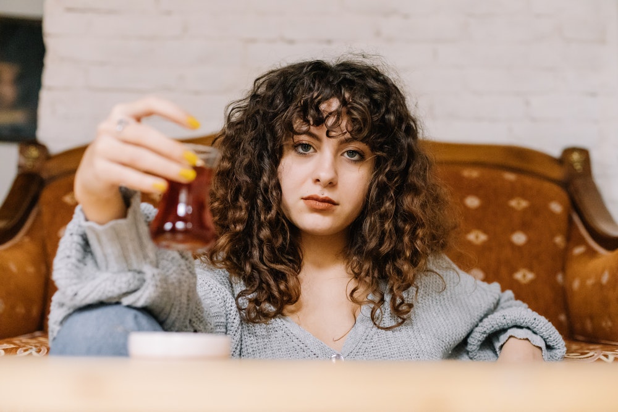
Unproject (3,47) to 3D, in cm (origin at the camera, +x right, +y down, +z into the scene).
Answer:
(-100, -52, 190)

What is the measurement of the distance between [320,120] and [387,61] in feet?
2.66

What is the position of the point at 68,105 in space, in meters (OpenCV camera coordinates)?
(-0.76, -0.32, 1.85)

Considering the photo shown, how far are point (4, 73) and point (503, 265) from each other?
5.53ft

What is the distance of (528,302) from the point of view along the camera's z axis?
64.9 inches

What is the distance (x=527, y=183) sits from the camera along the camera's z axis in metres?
1.79

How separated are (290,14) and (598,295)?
1.23 metres

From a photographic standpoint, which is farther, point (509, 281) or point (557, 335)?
point (509, 281)

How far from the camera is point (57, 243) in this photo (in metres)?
1.64

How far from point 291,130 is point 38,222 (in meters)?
0.99

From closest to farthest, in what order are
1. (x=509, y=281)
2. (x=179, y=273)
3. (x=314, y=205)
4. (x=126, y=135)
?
1. (x=126, y=135)
2. (x=179, y=273)
3. (x=314, y=205)
4. (x=509, y=281)

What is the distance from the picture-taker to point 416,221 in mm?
1265

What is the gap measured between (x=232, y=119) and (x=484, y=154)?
846mm

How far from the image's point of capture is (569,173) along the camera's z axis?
1.81 m

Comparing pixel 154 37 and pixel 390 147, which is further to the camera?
pixel 154 37

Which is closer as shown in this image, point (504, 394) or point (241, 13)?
point (504, 394)

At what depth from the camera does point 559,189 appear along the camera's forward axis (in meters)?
1.80

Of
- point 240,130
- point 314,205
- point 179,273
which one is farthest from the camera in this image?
point 240,130

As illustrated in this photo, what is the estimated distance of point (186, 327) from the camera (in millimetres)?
789

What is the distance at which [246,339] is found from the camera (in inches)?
43.1

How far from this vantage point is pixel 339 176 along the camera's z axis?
1.14m

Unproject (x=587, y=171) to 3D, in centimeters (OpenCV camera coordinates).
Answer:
(87, -11, 181)

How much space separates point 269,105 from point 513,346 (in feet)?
2.27
